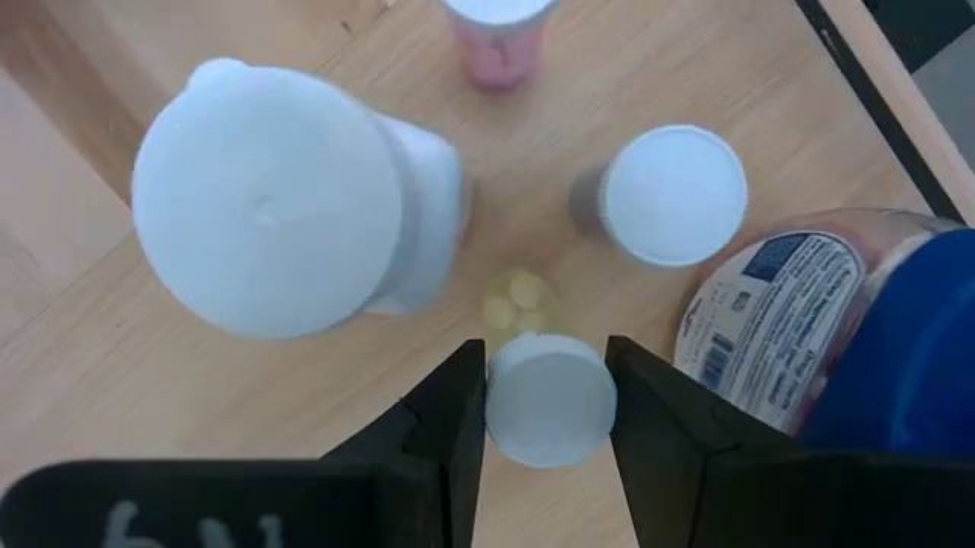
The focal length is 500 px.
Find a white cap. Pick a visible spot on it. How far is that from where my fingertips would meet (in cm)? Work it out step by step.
Where the fingertips would meet: at (542, 361), depth: about 10.9 cm
White cap: at (550, 413), depth: about 9.3 cm
Ahead = object depth - fingertip depth = 9.3 - 10.9 = -1.6 cm
Right of the fingertips: about 0.0 cm
Down from the fingertips: about 0.7 cm
Distance = sqrt(ahead^2 + right^2 + down^2) = sqrt((-1.6)^2 + 0.0^2 + 0.7^2) = 1.7 cm
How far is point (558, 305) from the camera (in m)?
0.159
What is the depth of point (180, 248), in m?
0.072
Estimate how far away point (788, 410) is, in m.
0.093
